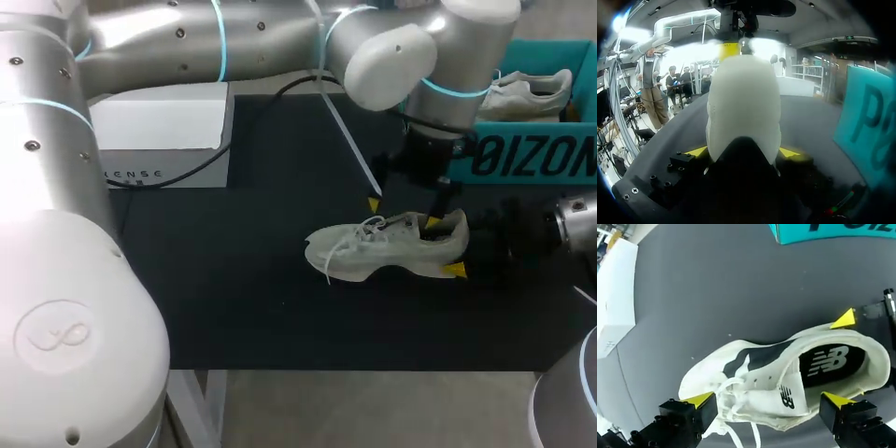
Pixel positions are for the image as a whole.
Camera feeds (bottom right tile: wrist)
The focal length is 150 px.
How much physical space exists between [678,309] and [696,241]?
0.485 feet

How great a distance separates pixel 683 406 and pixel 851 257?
0.962 feet

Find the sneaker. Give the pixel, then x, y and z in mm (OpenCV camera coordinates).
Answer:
[755,378], at (8, 40, 129)

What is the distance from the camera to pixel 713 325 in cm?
24.0

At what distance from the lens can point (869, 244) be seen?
0.154m

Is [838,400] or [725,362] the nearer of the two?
[838,400]

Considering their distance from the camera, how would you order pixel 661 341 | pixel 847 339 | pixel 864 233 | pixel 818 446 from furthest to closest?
pixel 661 341 → pixel 818 446 → pixel 864 233 → pixel 847 339

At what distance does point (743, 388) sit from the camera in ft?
0.446

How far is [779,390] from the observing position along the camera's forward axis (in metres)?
0.115

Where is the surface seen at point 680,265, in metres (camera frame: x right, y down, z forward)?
(-0.145, -0.147, 0.258)

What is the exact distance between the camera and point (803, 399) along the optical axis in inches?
3.96

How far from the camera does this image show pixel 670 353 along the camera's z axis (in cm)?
27.1

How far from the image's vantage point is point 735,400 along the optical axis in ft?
0.462

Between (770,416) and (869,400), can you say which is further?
(869,400)

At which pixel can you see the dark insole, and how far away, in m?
(831,364), 0.156 m

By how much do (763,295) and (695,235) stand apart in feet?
0.709

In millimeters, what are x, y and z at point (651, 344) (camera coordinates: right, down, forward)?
(-227, 18, 290)

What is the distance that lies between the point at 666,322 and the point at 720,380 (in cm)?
19.1

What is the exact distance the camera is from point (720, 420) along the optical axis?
15.0cm
